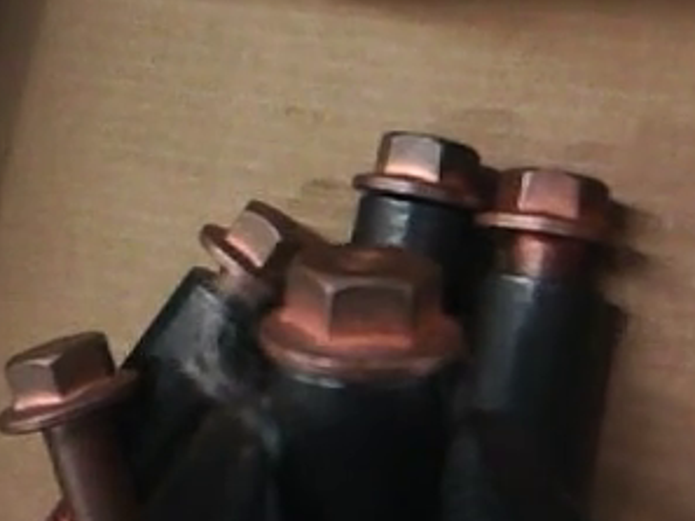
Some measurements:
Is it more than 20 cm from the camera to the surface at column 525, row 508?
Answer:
no
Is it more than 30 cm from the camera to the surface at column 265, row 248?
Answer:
no
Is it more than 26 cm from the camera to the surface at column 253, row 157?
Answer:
no
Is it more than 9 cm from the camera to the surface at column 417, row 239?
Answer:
yes
